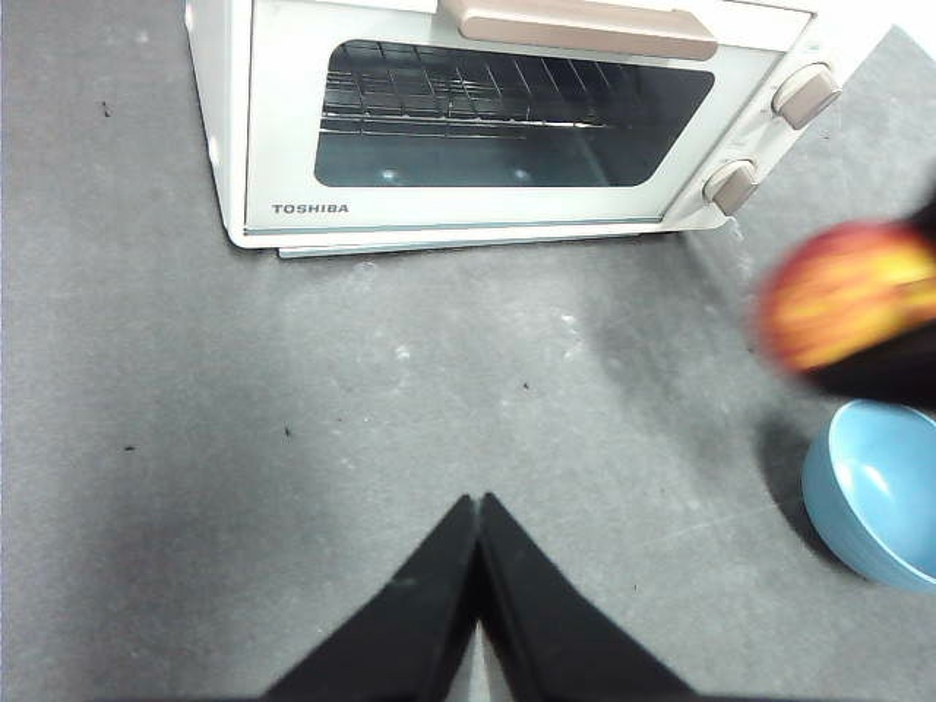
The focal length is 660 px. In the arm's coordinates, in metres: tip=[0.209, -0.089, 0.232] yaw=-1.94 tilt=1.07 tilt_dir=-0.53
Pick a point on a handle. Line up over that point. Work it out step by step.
Handle: at (587, 25)
Going straight down, the gripper lands: below the image
Error right in the image ≈ 0.050 m
Error up in the image ≈ 0.234 m
Image right, in the arm's axes = (cos(yaw), sin(yaw)) = (cos(-1.94), sin(-1.94)) = (-0.361, -0.933)
Image up, in the arm's axes = (-sin(yaw), cos(yaw)) = (0.933, -0.361)
Move = error right × image right + error up × image up = 0.050 × (-0.361, -0.933) + 0.234 × (0.933, -0.361) = (0.200, -0.131) m
Goal = tip + move = (0.209, -0.089) + (0.200, -0.131) = (0.409, -0.220) m
Distance to move = √(0.200² + (-0.131)²) = 0.239 m
Lined up before moving (within 0.02 m)? 0.239 ≥ 0.02, so no
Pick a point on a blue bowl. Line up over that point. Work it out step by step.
Blue bowl: at (869, 468)
Going straight down, the gripper lands: below the image
Error right in the image ≈ 0.331 m
Error up in the image ≈ 0.170 m
Image right, in the arm's axes = (cos(yaw), sin(yaw)) = (cos(-1.94), sin(-1.94)) = (-0.361, -0.933)
Image up, in the arm's axes = (-sin(yaw), cos(yaw)) = (0.933, -0.361)
Move = error right × image right + error up × image up = 0.331 × (-0.361, -0.933) + 0.170 × (0.933, -0.361) = (0.039, -0.370) m
Goal = tip + move = (0.209, -0.089) + (0.039, -0.370) = (0.248, -0.459) m
Distance to move = √(0.039² + (-0.370)²) = 0.372 m
Lined up before moving (within 0.02 m)? 0.372 ≥ 0.02, so no
